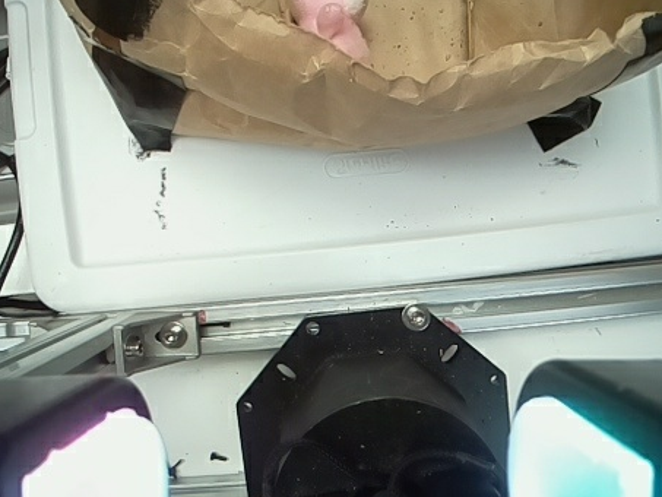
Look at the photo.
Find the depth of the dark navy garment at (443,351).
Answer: No dark navy garment in this image.
So how far away from us is the metal rail at (462,310) in this picture?
Answer: Approx. 0.284 metres.
